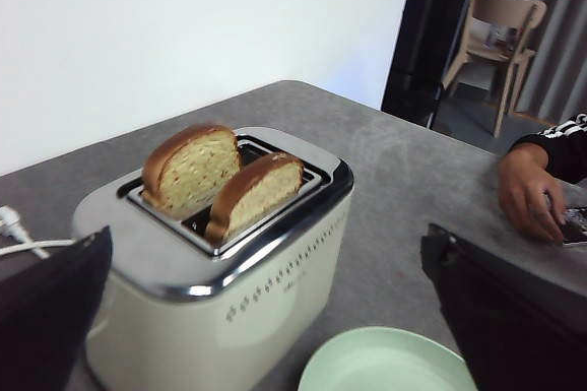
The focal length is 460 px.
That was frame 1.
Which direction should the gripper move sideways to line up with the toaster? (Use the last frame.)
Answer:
left
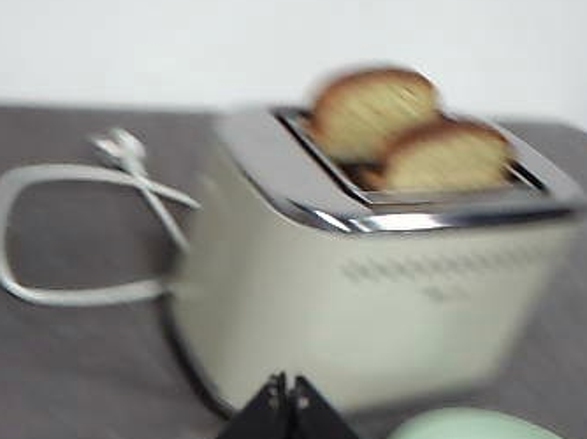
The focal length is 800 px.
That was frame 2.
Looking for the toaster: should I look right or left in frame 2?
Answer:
right
